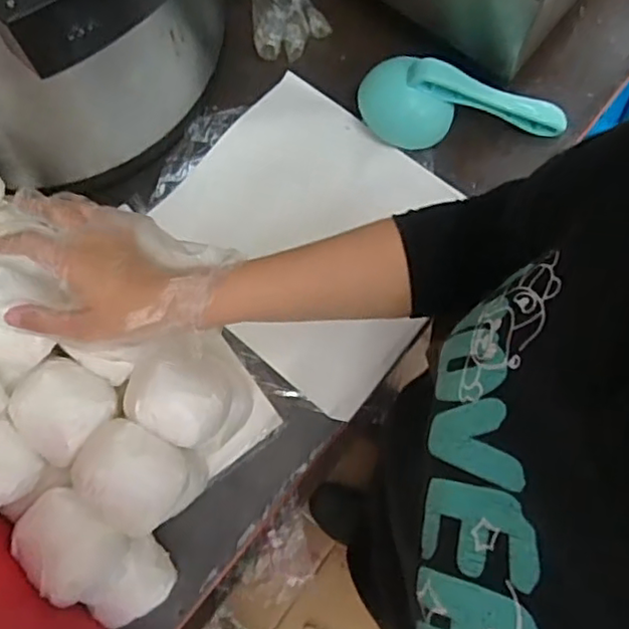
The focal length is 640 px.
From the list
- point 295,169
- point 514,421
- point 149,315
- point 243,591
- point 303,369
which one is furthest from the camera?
point 243,591

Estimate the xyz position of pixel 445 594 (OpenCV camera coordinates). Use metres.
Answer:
(0.058, 0.124, 0.285)

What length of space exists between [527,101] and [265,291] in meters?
0.37

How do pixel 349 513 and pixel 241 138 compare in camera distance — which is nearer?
pixel 241 138

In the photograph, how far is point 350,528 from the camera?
136.8 cm

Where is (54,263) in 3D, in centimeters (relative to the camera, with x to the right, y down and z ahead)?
(-17.6, -3.4, 43.5)

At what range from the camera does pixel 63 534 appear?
0.47 metres

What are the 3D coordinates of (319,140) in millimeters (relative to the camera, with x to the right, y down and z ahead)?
(5, -179, 660)

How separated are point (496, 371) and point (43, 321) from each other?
30.1 centimetres

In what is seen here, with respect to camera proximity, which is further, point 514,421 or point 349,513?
point 349,513

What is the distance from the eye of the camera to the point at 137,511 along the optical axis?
48.4cm

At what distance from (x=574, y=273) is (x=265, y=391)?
14.00 inches

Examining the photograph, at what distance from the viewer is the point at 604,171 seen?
32.7cm

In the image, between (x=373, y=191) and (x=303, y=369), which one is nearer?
(x=303, y=369)

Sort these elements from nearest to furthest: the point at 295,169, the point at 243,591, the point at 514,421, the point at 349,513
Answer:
the point at 514,421 → the point at 295,169 → the point at 243,591 → the point at 349,513

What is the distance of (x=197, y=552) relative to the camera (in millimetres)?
571

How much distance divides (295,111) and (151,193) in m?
0.17

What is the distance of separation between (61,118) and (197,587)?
42.5cm

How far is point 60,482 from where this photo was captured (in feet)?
1.72

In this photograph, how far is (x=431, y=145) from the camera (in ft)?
2.14

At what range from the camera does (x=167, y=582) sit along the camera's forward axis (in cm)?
52.8

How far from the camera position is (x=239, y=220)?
64.5 centimetres

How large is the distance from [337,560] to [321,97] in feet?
3.28
